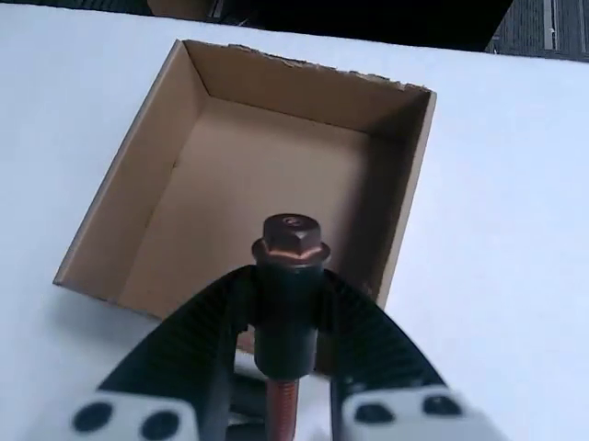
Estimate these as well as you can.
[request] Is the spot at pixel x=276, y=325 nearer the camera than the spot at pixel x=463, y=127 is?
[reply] Yes.
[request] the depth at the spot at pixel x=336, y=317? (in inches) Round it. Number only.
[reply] 4
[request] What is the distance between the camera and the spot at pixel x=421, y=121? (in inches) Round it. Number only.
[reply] 9
